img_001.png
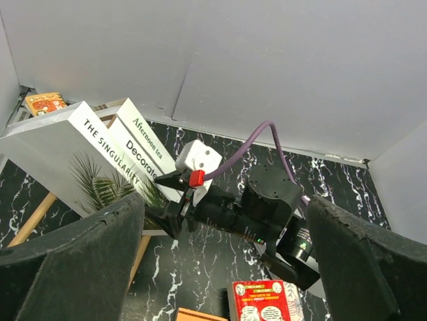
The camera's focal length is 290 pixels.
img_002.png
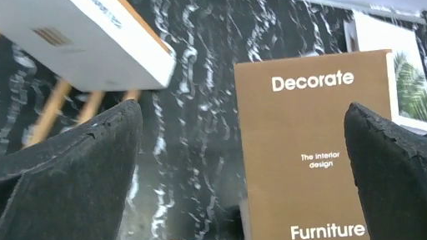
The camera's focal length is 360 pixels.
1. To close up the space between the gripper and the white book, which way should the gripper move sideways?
left
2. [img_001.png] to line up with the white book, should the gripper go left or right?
left
